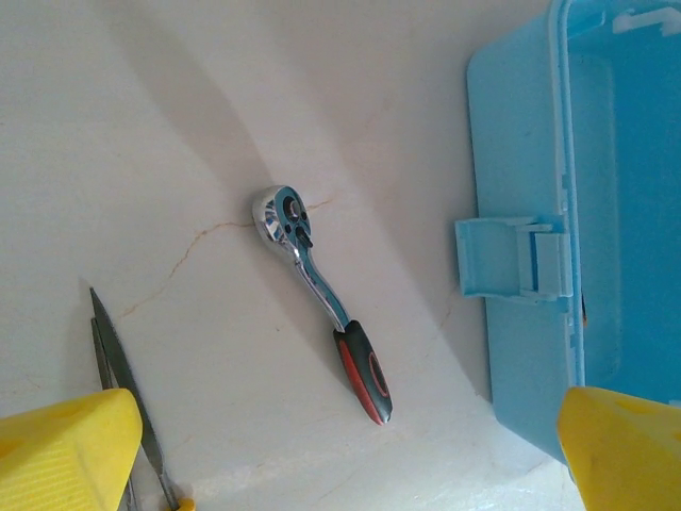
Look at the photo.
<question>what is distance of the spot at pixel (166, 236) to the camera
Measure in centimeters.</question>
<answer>It's 20cm away.</answer>
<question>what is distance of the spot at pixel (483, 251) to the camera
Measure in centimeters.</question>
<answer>It's 25cm away.</answer>
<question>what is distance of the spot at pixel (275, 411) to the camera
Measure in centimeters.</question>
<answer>It's 23cm away.</answer>
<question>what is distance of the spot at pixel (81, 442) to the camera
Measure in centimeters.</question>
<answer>It's 8cm away.</answer>
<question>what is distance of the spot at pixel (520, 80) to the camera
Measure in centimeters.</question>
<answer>It's 21cm away.</answer>
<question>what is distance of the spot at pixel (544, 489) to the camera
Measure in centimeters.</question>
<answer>It's 32cm away.</answer>
